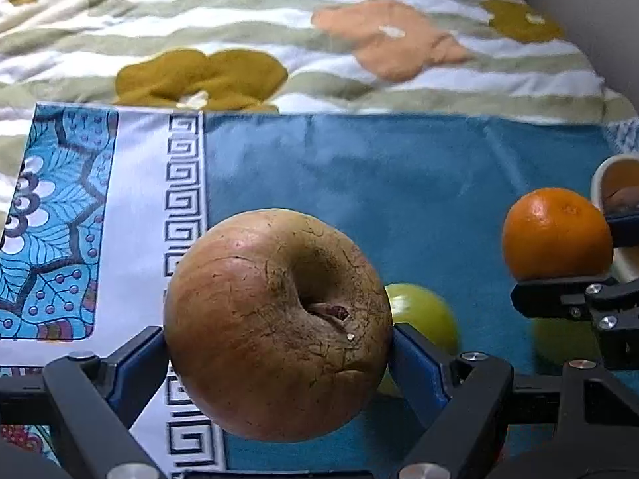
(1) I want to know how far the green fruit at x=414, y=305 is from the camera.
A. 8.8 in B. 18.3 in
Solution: A
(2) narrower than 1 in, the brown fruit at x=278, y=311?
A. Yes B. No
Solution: B
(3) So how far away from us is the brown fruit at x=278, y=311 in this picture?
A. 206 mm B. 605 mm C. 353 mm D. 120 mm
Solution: D
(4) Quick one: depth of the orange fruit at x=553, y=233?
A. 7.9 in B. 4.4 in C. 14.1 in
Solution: A
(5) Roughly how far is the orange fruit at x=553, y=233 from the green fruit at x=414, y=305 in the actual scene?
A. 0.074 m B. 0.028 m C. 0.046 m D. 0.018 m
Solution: A
